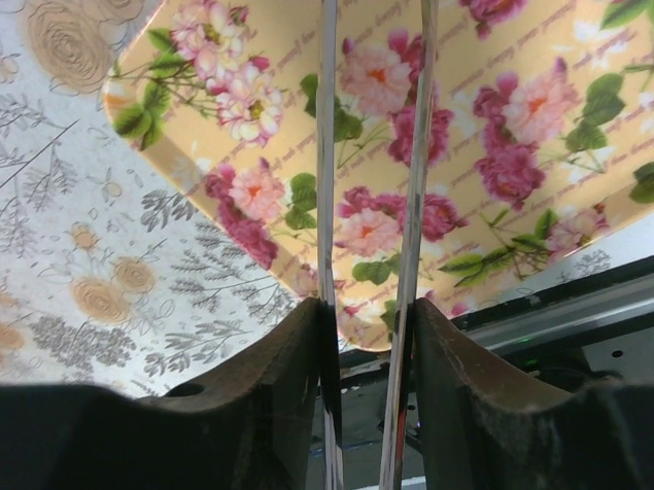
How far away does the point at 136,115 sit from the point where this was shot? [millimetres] 238 mm.
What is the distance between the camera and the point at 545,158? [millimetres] 208 mm.
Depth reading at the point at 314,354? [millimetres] 113 mm.
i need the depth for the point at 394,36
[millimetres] 194 mm.
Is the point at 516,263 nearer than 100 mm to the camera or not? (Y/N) N.
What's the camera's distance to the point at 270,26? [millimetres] 204 mm.
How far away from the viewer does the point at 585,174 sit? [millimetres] 209 mm.
